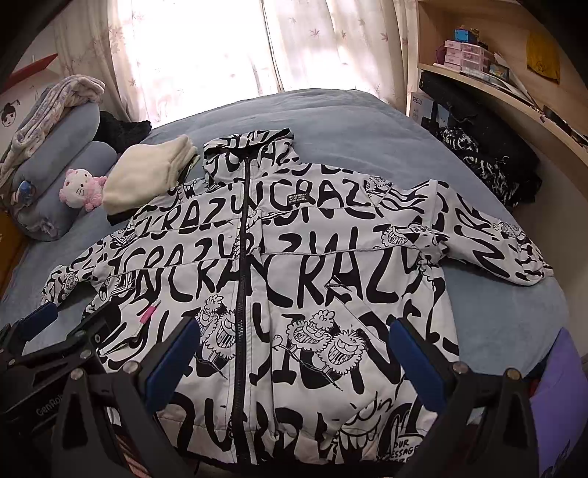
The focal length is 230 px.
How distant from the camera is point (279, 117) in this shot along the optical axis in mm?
759

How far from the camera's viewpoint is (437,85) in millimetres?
706

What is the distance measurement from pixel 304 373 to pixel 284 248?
8.14 inches

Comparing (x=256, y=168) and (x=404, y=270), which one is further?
(x=256, y=168)

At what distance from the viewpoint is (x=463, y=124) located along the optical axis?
2.209ft

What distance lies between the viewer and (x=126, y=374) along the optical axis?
0.182 feet

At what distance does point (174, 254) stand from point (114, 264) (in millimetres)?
152

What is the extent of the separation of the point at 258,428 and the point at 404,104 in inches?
62.61

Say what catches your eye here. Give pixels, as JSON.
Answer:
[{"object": "dark patterned garment", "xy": [485, 166]}]

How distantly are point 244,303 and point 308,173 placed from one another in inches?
13.23

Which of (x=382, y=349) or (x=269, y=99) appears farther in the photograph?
(x=269, y=99)

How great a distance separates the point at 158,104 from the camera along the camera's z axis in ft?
3.260

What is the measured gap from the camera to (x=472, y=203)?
1.252 ft

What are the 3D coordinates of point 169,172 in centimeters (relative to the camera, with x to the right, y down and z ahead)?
(-32.5, -20.6, 49.1)

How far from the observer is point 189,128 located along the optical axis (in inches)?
34.87

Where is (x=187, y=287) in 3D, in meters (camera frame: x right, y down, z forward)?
(-0.170, 0.056, 0.324)

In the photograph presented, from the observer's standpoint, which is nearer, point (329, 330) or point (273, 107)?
point (329, 330)

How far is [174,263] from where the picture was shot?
1.184 ft
